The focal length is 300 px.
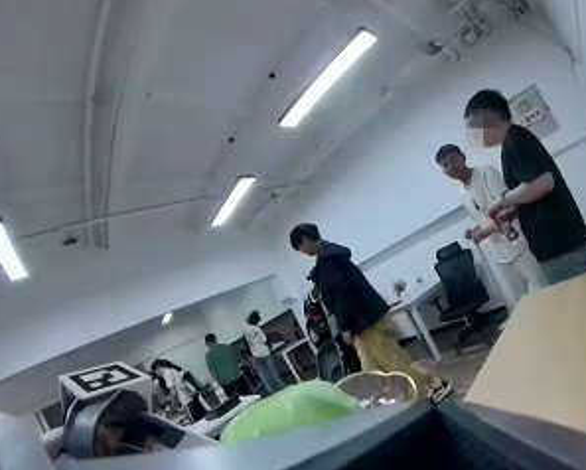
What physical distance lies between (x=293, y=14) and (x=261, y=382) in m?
5.77

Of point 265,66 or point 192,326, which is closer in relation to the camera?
point 265,66

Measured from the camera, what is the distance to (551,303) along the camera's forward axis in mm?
751

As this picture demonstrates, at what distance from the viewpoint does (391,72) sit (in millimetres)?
3103

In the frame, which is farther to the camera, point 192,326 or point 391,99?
point 192,326

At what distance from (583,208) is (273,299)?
18.601ft

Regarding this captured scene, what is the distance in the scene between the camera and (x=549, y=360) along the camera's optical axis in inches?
18.75

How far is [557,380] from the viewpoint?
39.9 centimetres

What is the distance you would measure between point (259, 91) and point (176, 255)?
3.06 metres

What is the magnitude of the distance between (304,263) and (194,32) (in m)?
3.84

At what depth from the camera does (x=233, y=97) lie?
3143 millimetres

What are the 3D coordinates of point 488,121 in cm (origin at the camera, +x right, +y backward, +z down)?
(89.1, -120.2, -59.3)

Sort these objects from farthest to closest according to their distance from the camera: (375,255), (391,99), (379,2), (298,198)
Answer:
(298,198) → (375,255) → (391,99) → (379,2)

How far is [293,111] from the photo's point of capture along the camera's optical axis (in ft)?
8.80

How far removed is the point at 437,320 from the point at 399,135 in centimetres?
244.3

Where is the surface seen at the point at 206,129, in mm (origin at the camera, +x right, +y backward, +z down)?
(-985, -3454, -1126)

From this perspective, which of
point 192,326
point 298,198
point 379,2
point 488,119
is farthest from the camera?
point 192,326

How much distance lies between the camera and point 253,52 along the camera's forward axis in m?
2.67

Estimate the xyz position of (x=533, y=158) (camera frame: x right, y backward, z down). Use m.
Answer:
(1.038, -1.032, -0.386)

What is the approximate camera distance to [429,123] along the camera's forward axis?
10.101 ft

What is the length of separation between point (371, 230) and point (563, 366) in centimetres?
368.2

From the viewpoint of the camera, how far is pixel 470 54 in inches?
100.36

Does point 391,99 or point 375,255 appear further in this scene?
point 375,255
